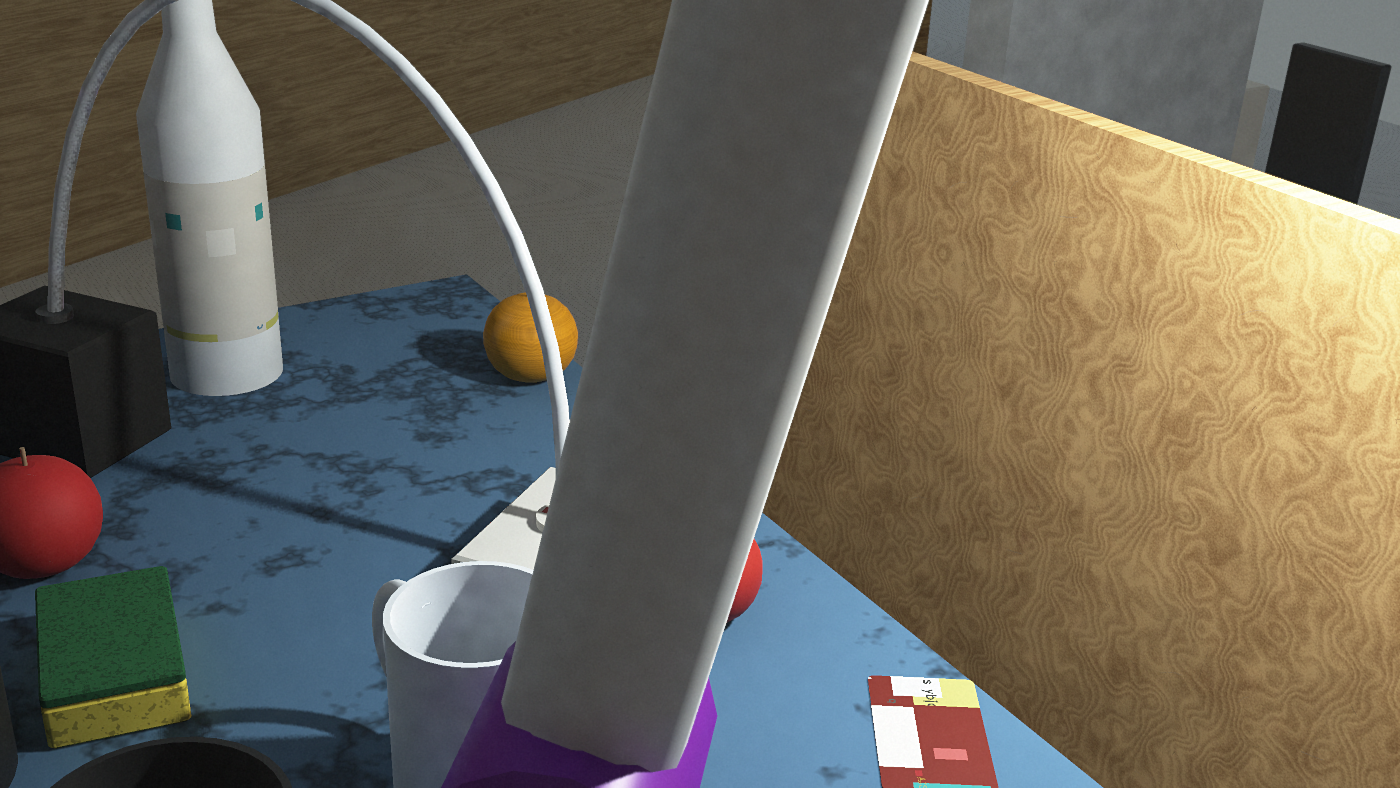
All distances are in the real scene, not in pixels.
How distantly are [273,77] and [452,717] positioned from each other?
11.288 feet

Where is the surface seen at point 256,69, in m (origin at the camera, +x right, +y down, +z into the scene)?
(-1.113, -0.814, 3.711)

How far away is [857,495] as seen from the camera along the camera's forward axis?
1.194 metres

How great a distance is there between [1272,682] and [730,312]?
63.2cm

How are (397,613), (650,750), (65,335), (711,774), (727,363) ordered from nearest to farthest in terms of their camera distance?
(727,363) < (650,750) < (397,613) < (711,774) < (65,335)

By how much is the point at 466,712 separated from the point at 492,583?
0.076 metres

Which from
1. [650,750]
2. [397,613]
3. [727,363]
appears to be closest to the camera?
[727,363]

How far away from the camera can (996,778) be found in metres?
0.687

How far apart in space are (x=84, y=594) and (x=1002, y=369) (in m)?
0.596

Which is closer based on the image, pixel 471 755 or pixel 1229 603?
pixel 471 755

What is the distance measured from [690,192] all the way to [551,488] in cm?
50.7

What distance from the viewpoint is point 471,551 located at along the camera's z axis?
783 millimetres

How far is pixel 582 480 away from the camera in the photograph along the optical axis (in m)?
0.404

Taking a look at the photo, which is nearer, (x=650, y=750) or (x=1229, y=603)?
(x=650, y=750)

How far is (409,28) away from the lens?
412.8cm

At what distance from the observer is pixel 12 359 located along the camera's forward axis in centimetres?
87.7

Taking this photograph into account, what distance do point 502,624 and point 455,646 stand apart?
2.4 centimetres

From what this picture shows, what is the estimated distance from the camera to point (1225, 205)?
0.830 m

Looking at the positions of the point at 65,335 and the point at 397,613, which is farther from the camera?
the point at 65,335

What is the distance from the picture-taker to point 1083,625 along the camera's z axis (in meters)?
0.999

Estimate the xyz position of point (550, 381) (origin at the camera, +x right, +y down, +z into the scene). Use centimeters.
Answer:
(-8.0, -0.7, 78.7)

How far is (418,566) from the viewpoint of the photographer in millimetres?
827

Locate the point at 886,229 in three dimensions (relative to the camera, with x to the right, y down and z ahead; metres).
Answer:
(0.138, -0.121, 1.092)
